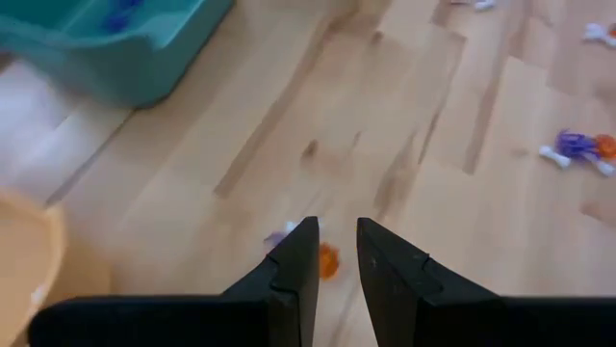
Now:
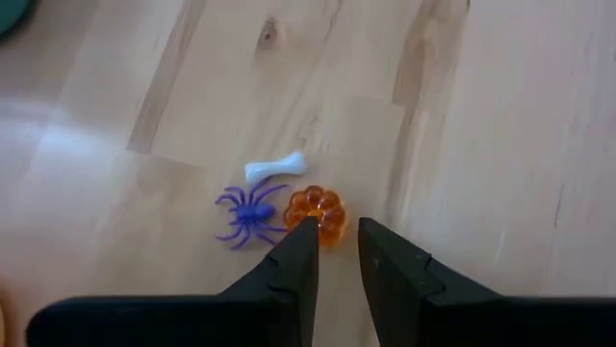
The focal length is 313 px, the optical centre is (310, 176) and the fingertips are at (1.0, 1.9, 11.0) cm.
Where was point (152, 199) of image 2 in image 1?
[223, 228]
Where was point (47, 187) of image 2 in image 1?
[152, 207]
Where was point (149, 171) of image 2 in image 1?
[224, 210]
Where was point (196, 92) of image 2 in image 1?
[262, 171]
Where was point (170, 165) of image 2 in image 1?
[238, 210]
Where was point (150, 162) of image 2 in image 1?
[225, 204]
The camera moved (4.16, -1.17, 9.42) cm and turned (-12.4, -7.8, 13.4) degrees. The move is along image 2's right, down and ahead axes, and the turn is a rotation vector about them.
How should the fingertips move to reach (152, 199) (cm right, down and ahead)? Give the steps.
Match in image 1: (223, 228)
Lens distortion: small
Corrected for the turn = (223, 228) rotated by (12.4, 7.8, -13.4) degrees = (274, 173)
Parallax in x = 274 - 152 = 122 px
Pixels from centre = 274 - 310 = -36 px
Depth = (focal length * move right - pixels from centre * move ahead) / parallax = (313 * 4.16 - (-36) * 9.42) / 122 = (1302.08 - (-339.12)) / 122 = 1641.2 / 122 = 13.5 cm
Right of the camera = (x - centre x) * depth / focal length = (152 - 310) * 13.5 / 313 = -6.8 cm
Down from the camera = (y - centre y) * depth / focal length = (199 - 176) * 13.5 / 313 = 1.0 cm
Offset = (right, down, depth) - fingertips = (-6.8, 1.0, 13.5) - (1.0, 1.9, 11.0) = (-7.8, -0.9, 2.5) cm
Would closing now pinch that exact spot? no
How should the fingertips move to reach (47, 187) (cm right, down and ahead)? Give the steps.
Match in image 1: (152, 207)
Lens distortion: small
Corrected for the turn = (152, 207) rotated by (12.4, 7.8, -13.4) degrees = (206, 169)
Parallax in x = 206 - 47 = 159 px
Pixels from centre = 206 - 310 = -104 px
Depth = (focal length * move right - pixels from centre * move ahead) / parallax = (313 * 4.16 - (-104) * 9.42) / 159 = (1302.08 - (-979.68)) / 159 = 2281.76 / 159 = 14.4 cm
Right of the camera: about -12.3 cm
Down from the camera: about 0.5 cm
Offset = (right, down, depth) - fingertips = (-12.3, 0.5, 14.4) - (1.0, 1.9, 11.0) = (-13.3, -1.4, 3.4) cm
Would closing now pinch that exact spot? no
